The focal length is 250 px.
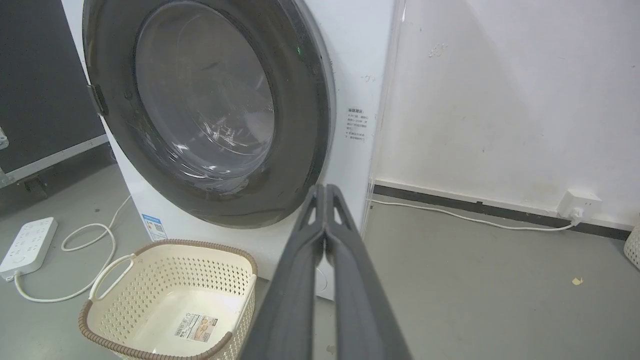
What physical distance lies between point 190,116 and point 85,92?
0.89m

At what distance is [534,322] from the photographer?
0.57 meters

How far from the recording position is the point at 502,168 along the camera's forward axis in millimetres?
820

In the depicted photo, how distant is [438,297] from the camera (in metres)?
0.64

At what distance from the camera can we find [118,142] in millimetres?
509

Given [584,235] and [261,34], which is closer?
[261,34]

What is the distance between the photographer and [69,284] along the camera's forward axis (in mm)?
636

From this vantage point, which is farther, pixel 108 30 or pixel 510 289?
pixel 510 289

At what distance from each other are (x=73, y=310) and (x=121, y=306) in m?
0.20

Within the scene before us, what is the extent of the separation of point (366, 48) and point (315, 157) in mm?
155

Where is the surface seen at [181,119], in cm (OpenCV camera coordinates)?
(-29.4, -12.7, 52.1)

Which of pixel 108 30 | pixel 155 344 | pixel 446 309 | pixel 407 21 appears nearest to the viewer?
pixel 108 30

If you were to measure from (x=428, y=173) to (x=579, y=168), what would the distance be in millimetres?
472

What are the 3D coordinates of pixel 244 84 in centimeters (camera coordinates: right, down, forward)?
(-13.3, -16.8, 43.6)

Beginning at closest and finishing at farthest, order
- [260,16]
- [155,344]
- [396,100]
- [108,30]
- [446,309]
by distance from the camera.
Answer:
[260,16], [108,30], [155,344], [446,309], [396,100]

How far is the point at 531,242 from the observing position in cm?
80.3

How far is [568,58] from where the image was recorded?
63.7 centimetres

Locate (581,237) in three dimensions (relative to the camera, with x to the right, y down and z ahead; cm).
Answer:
(93.8, 20.9, 82.3)

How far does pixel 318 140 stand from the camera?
13.11 inches

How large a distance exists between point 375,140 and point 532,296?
0.68m

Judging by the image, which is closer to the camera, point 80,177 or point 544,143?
point 544,143

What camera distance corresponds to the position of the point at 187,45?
42.0 cm

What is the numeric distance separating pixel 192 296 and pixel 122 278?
0.553ft
